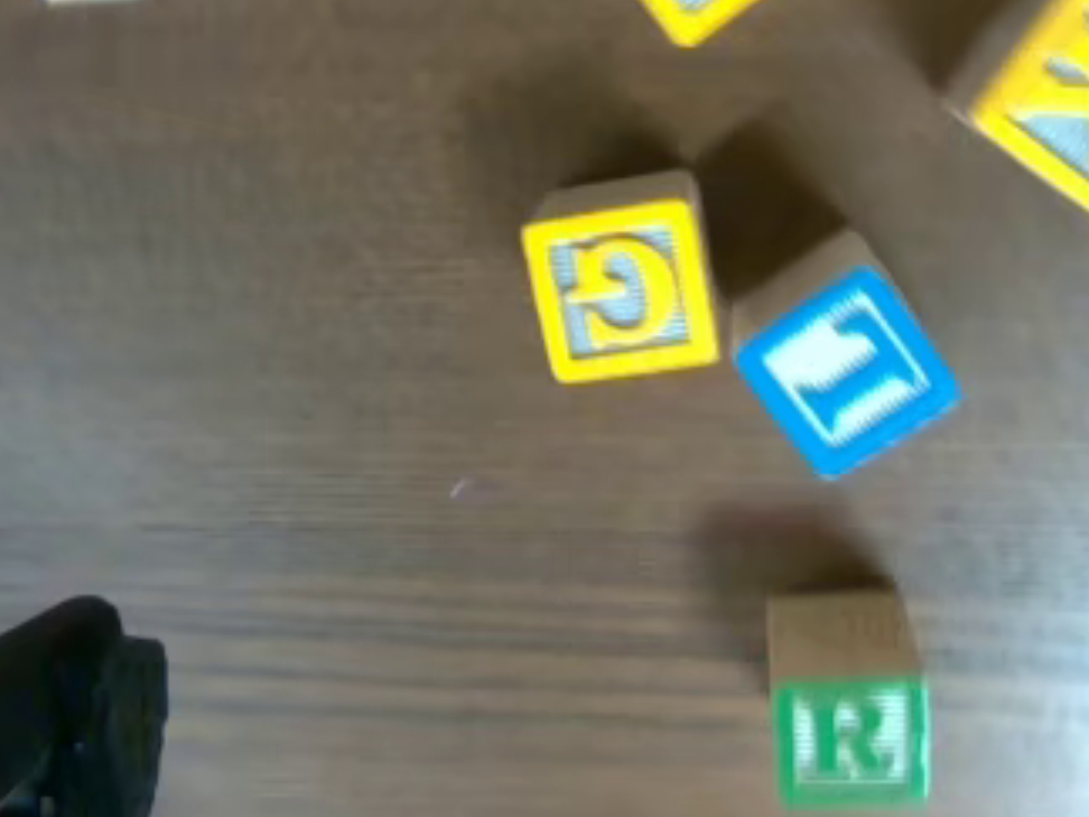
The yellow corner block seen at (616, 257): how wide? Measure in inches.

1.2

How far away does the yellow corner block seen at (616, 257) sit from the point where this was shot? Measure in inches.

7.5

